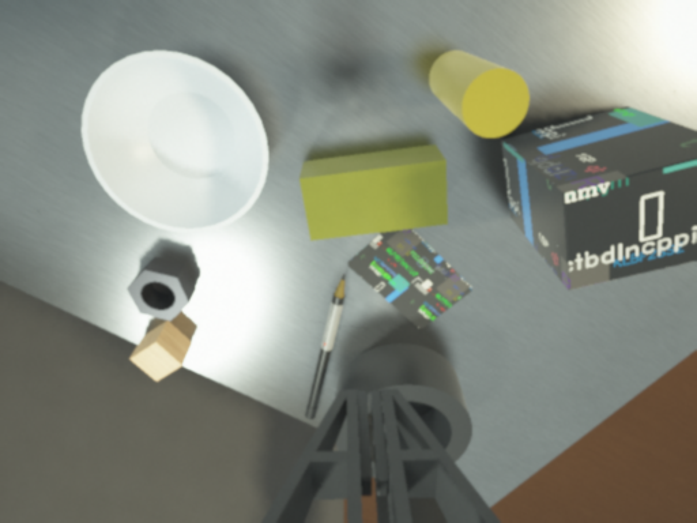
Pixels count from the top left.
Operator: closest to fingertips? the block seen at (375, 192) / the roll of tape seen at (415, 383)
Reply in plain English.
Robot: closer: the block
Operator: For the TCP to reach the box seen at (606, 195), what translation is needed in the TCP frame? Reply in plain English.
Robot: 118 millimetres to the right, 11 millimetres up and 123 millimetres forward in the gripper frame.
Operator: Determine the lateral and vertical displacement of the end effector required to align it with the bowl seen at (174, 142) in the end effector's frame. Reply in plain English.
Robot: 115 millimetres to the left and 16 millimetres up.
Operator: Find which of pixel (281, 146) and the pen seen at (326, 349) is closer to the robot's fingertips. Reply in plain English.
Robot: The closer one is pixel (281, 146).
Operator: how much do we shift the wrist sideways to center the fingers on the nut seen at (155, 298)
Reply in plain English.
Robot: Roughly 148 millimetres to the left.
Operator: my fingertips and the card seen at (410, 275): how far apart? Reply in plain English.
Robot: The card seen at (410, 275) is 244 millimetres away.
